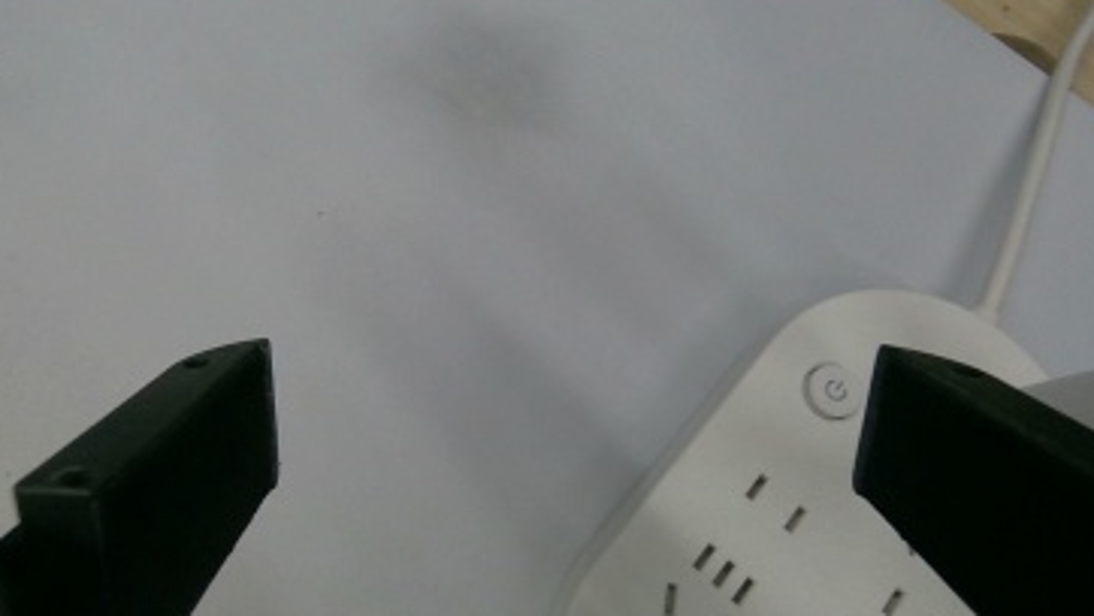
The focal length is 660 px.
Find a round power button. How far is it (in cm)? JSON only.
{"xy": [835, 400], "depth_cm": 18.3}
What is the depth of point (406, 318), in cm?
22.0
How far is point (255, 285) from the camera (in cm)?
22.3
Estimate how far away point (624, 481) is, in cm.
20.5
